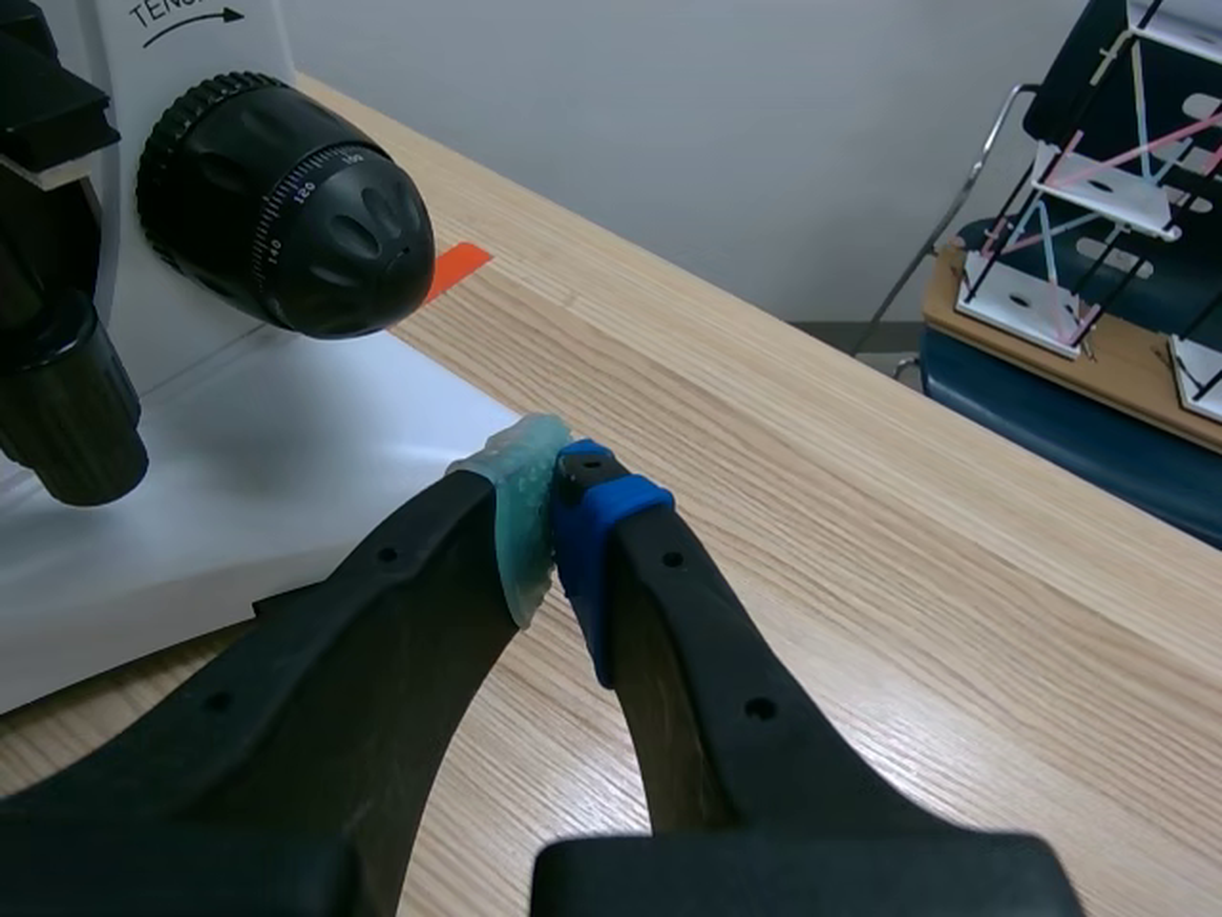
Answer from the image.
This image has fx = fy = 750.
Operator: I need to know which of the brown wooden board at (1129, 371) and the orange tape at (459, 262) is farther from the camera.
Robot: brown wooden board
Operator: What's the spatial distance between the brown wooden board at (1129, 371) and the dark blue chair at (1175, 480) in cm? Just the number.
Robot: 15
